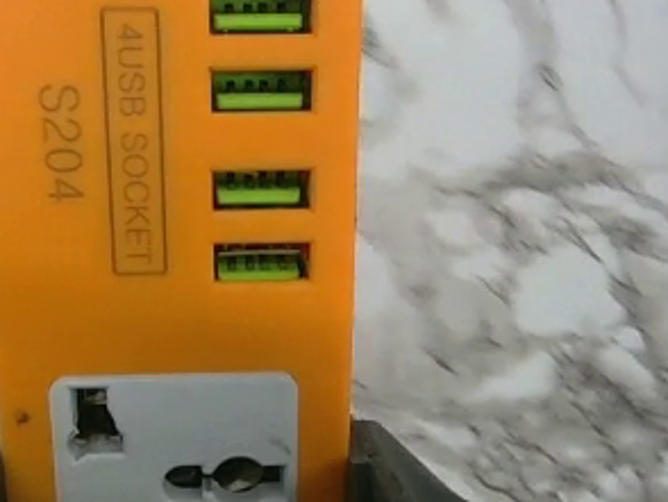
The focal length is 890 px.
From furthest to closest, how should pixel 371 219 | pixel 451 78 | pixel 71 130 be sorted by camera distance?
pixel 451 78, pixel 371 219, pixel 71 130

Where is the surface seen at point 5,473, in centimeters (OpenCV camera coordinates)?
(-4.5, 3.1, 11.7)

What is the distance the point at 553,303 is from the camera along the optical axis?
383mm

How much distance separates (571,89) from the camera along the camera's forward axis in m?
0.41

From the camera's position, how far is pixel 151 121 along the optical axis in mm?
109

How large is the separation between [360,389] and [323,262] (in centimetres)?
22.1

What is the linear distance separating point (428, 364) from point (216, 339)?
0.24m

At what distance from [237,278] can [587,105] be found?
327 mm

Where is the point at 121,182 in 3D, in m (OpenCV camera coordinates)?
(-0.027, -0.008, 0.110)

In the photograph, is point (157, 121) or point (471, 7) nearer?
point (157, 121)

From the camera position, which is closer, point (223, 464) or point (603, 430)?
point (223, 464)

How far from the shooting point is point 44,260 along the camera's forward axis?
0.11 metres

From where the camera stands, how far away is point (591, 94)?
41.4 centimetres

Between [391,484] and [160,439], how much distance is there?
0.03m

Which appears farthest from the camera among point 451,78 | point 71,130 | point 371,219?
point 451,78

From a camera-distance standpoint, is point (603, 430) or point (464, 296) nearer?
point (464, 296)

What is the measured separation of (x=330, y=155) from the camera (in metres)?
0.11

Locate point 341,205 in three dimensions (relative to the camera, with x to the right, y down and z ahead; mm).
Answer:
(1, -6, 116)

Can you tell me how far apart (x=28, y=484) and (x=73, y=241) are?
35 millimetres

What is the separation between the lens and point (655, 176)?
424 millimetres

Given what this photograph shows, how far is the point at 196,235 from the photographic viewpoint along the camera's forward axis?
0.371ft

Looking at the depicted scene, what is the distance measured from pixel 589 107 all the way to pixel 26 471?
345mm

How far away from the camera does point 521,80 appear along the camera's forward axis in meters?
0.40
